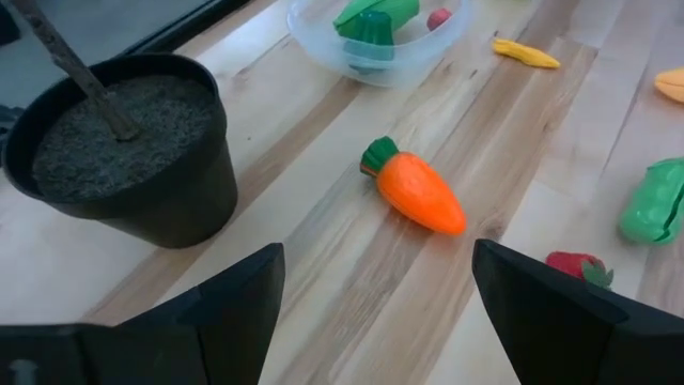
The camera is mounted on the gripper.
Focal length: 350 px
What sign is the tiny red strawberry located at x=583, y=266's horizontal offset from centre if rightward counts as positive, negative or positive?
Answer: Positive
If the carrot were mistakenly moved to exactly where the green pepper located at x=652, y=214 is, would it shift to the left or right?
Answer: Right
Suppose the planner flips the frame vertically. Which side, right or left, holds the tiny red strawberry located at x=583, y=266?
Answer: Right
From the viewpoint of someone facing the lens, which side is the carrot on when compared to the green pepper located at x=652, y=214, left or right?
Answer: Right
